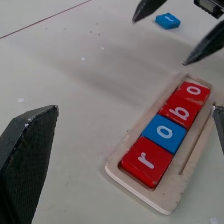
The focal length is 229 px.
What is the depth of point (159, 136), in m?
0.191
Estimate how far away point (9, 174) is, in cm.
6.1
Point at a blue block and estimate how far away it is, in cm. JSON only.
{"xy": [168, 21], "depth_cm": 35.1}
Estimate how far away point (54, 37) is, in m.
0.282
